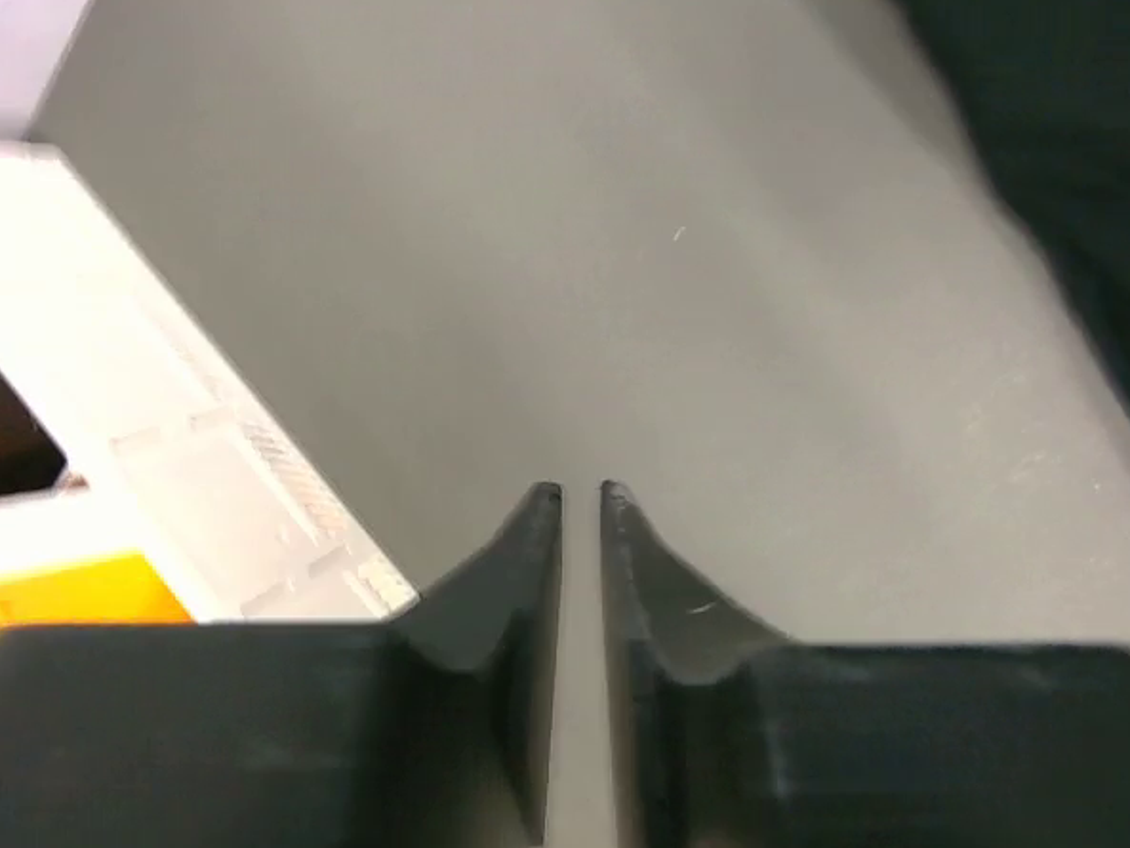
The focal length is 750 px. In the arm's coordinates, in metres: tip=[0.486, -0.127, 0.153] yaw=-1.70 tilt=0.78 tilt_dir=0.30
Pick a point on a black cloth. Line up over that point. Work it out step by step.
Black cloth: at (1049, 39)
Spot straight below the gripper: (719, 397)
Error right in the image ≈ 0.089 m
Error up in the image ≈ 0.105 m
Image right, in the arm's axes = (cos(yaw), sin(yaw)) = (cos(-1.70), sin(-1.70)) = (-0.129, -0.992)
Image up, in the arm's axes = (-sin(yaw), cos(yaw)) = (0.992, -0.129)
Move = error right · image right + error up · image up = 0.089 · (-0.129, -0.992) + 0.105 · (0.992, -0.129) = (0.093, -0.102) m
Goal = tip + move = (0.486, -0.127) + (0.093, -0.102) = (0.579, -0.229) m
Distance to move = √(0.093² + (-0.102)²) = 0.138 m
Already lined up (within 0.02 m)? 0.138 ≥ 0.02, so no
